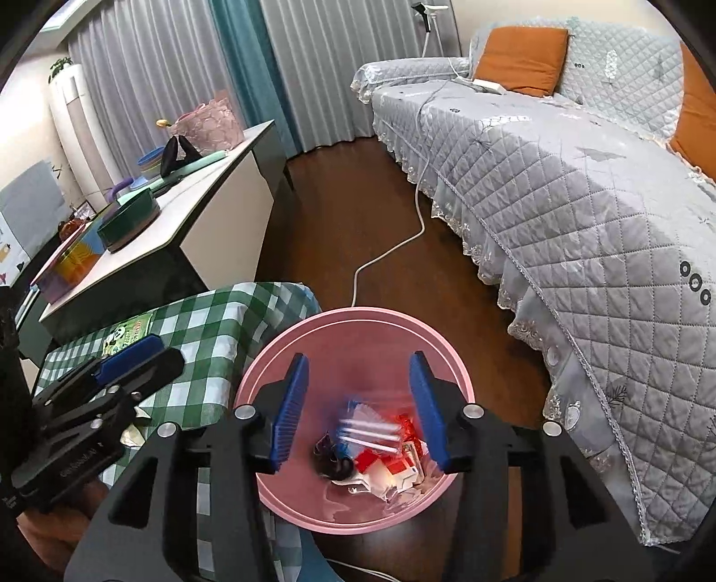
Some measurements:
[INFO] deeper object, the spot at (306, 196) vs the blurred wrapper at (369, 432): The spot at (306, 196).
[INFO] range to the spot at (512, 81): 72.0 cm.
[INFO] camera depth of the spot at (377, 73): 114.9 cm.
[INFO] the spot at (140, 342) distance from viewpoint: 14.6 cm.
[INFO] the spot at (518, 337) camera distance: 46.9 cm.
[INFO] the spot at (581, 265) observed depth: 26.4 cm.
[INFO] the spot at (323, 199) depth estimate: 124.2 cm.
